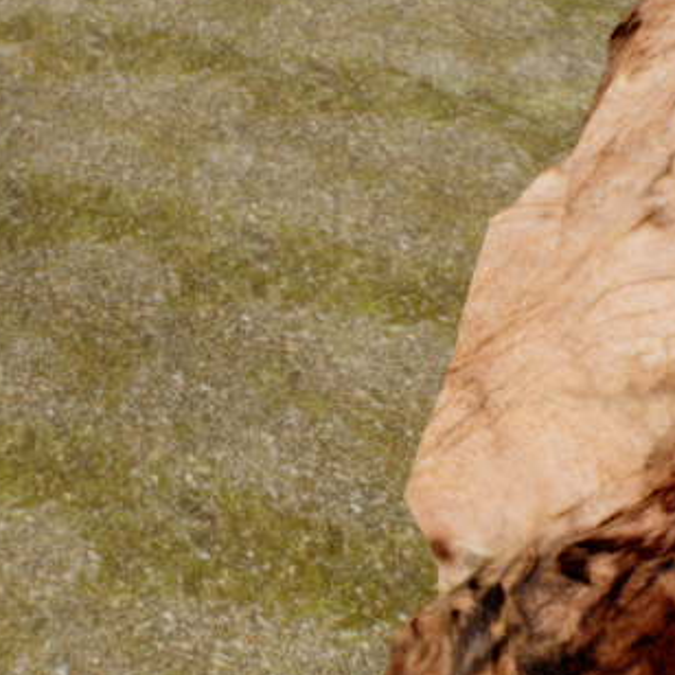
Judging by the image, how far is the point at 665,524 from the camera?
4966 millimetres

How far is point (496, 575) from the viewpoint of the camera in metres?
5.71

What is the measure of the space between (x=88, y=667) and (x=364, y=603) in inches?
97.6

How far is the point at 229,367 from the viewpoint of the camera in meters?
7.24

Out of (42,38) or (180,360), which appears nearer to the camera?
(180,360)

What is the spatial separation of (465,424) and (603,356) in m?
1.31

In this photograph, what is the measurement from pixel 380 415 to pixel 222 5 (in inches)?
278

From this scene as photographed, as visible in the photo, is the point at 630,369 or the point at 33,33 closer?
the point at 630,369

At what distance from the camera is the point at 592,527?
5.55 metres

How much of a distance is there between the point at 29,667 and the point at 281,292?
4.42m

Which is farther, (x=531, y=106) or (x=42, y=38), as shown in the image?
(x=42, y=38)

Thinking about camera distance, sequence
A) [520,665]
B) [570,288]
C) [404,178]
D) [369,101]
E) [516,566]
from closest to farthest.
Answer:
1. [520,665]
2. [516,566]
3. [570,288]
4. [404,178]
5. [369,101]

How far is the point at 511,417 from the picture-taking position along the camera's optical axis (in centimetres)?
661

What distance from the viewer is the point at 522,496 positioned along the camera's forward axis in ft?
20.7

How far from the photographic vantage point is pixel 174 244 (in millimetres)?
8037

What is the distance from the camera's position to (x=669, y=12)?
30.7 feet

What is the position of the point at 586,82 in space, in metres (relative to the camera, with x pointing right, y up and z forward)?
(3.07, 3.17, 9.81)

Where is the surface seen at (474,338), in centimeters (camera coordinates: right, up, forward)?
(135, -5, 746)

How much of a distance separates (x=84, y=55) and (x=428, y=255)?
5919 mm

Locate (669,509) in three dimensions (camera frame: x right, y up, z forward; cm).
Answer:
(225, -122, 509)

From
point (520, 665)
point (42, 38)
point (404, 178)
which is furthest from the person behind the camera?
point (42, 38)

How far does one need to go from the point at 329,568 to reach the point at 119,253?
4.29 m

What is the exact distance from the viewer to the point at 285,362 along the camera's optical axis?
7.21m
